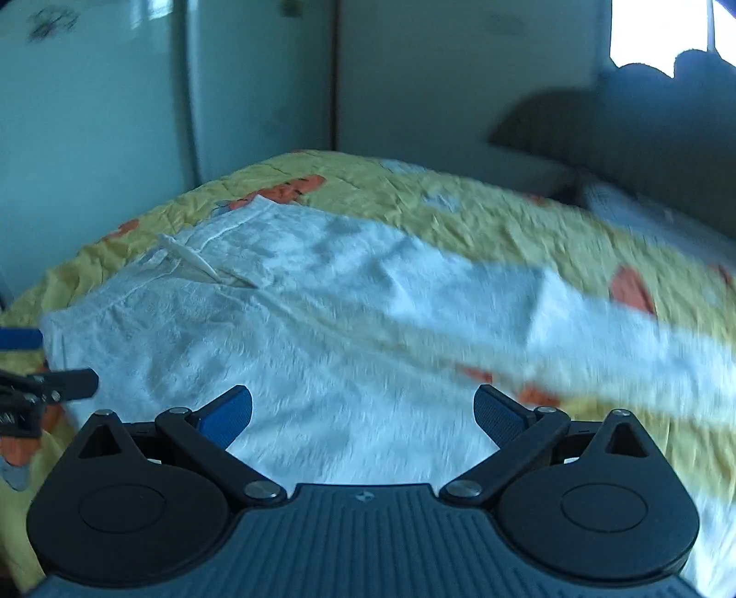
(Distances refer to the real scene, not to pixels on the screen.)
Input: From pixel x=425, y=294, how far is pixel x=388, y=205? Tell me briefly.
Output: About 9.9 inches apart.
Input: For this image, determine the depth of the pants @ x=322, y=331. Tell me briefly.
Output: Roughly 11.0 inches from the viewpoint.
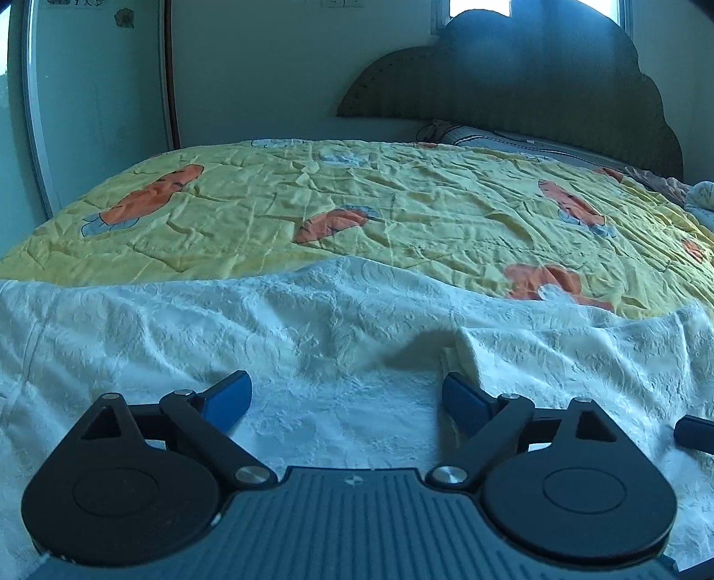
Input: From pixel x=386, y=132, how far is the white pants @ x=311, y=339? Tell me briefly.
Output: About 51.8 inches apart.
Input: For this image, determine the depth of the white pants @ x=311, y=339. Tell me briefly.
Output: Roughly 6.3 inches from the viewpoint.
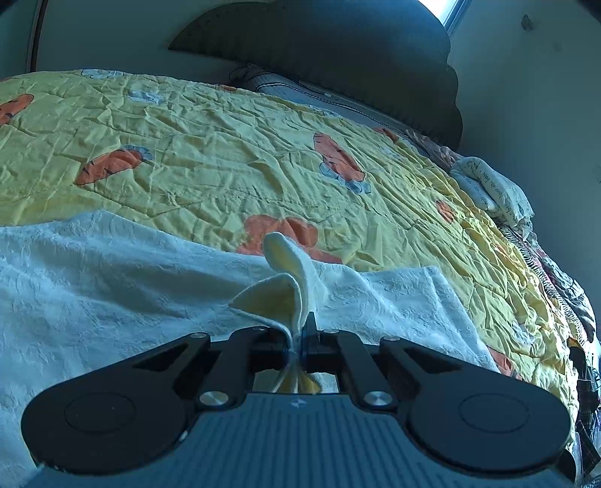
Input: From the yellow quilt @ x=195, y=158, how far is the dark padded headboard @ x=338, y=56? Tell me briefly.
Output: About 51.3 inches apart.
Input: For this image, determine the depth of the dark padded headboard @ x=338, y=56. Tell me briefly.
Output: Roughly 46.4 inches from the viewpoint.
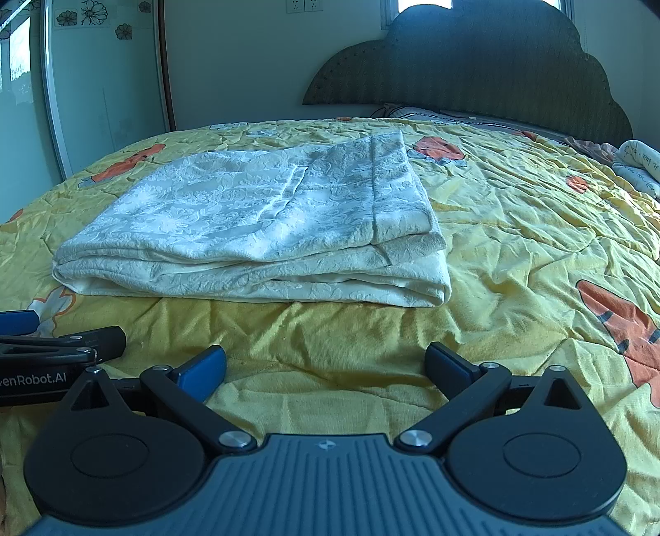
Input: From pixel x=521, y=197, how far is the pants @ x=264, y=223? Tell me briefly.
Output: About 11.6 inches apart.
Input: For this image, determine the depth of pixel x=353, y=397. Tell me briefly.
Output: Roughly 5.0 inches from the viewpoint.
